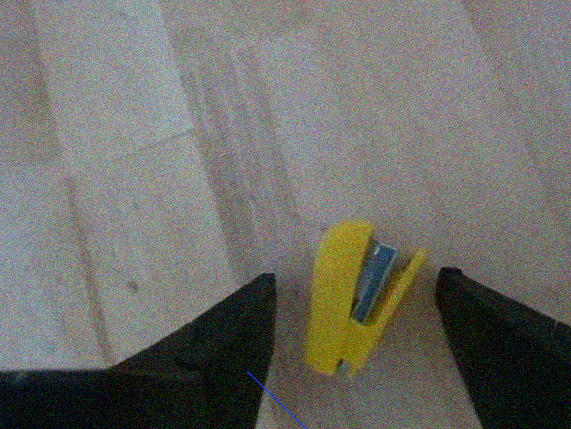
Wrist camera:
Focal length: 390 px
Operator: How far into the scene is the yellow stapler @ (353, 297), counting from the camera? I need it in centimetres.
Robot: 8.6
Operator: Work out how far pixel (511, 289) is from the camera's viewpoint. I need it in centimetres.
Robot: 8.2
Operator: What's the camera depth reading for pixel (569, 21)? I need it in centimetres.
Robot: 8.6
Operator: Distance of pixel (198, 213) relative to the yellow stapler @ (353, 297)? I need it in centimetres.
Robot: 4.4
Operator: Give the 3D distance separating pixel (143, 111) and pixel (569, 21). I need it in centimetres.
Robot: 10.7
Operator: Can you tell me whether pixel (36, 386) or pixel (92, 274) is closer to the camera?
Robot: pixel (36, 386)
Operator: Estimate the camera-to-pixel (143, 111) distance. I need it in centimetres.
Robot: 10.5
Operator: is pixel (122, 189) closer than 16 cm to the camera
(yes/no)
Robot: yes
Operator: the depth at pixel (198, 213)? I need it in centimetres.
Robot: 10.1
